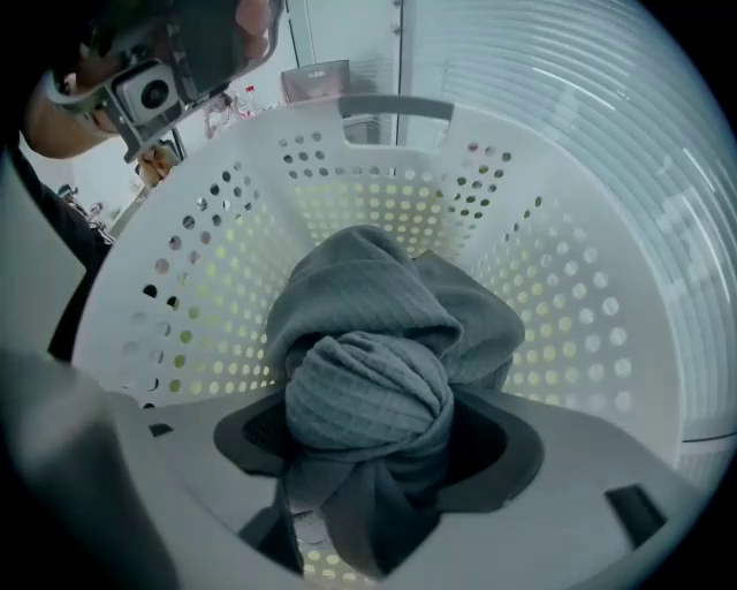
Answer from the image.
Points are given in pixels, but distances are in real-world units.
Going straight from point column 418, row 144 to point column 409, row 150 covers 52cm.
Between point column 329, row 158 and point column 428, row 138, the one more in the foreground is point column 329, row 158.
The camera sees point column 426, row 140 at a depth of 42cm.
